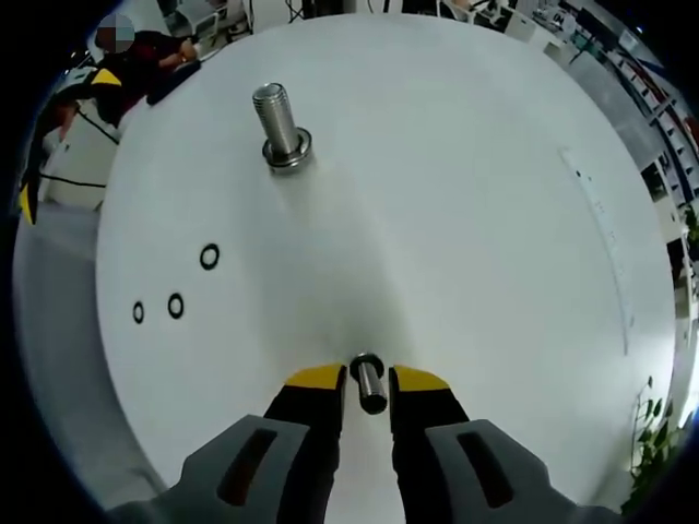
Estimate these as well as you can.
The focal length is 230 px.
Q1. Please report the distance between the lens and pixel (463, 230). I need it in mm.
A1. 149 millimetres

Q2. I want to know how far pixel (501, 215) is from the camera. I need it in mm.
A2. 153 millimetres

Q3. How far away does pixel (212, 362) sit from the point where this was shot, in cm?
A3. 12.6 centimetres

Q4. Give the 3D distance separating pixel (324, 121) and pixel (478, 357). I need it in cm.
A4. 21.5 centimetres

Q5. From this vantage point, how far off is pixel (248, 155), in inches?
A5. 6.2 inches

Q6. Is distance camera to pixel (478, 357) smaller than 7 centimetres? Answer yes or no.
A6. no

